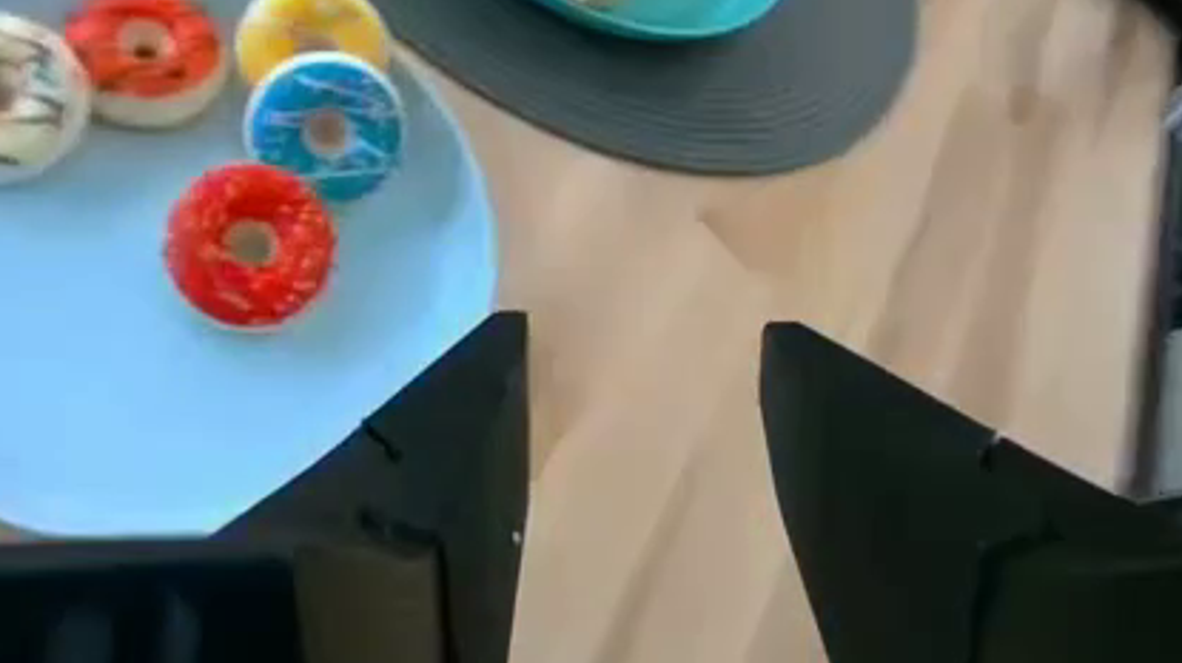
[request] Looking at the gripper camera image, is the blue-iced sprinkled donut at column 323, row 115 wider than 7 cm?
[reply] no
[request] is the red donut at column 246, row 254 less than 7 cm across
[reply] yes
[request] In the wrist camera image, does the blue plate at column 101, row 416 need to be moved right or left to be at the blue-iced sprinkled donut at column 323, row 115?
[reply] right
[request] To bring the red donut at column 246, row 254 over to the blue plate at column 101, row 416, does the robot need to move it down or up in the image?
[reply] down
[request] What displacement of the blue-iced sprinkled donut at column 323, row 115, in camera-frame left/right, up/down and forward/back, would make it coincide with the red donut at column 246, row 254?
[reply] left: 1.8 cm; down: 4.2 cm; back: 1.6 cm
